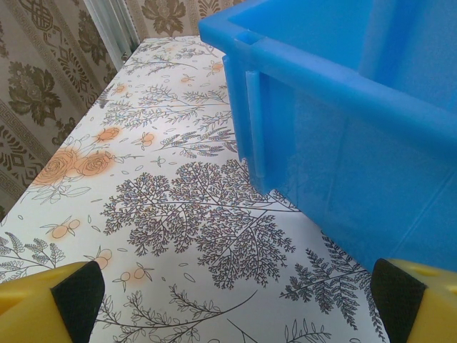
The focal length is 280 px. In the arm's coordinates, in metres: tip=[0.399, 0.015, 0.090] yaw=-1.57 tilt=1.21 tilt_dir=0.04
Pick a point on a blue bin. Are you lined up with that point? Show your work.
Blue bin: pixel (343, 85)
Going straight down, the gripper lands at: (252, 330)
Error right in the picture ≈ 0.041 m
Error up in the picture ≈ 0.043 m
Picture right, in the arm's axes = (cos(yaw), sin(yaw)) = (cos(-1.57), sin(-1.57)) = (0.001, -1.000)
Picture up, in the arm's axes = (-sin(yaw), cos(yaw)) = (1.000, 0.001)
Move = error right × picture right + error up × picture up = 0.041 × (0.001, -1.000) + 0.043 × (1.000, 0.001) = (0.043, -0.041) m
New position = tip + move = (0.399, 0.015) + (0.043, -0.041) = (0.442, -0.026) m
Distance to move = √(0.043² + (-0.041)²) = 0.059 m
Lined up (within 0.02 m)? 0.059 ≥ 0.02, so no
